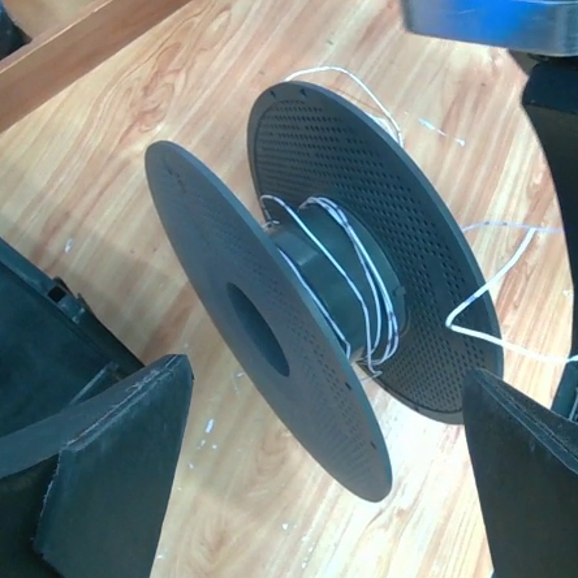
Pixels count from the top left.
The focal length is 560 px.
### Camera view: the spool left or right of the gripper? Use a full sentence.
For alignment with the spool, the direction of travel is left.

